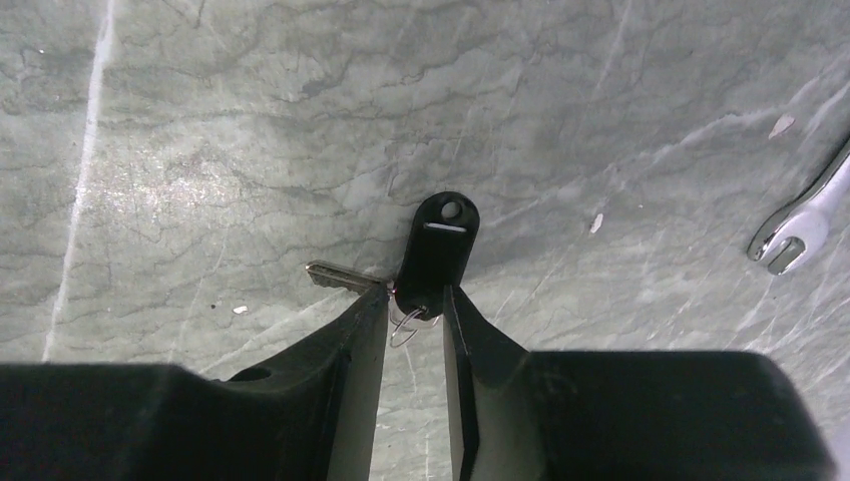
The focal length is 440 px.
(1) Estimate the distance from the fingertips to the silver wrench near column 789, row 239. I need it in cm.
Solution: Roughly 17.0cm
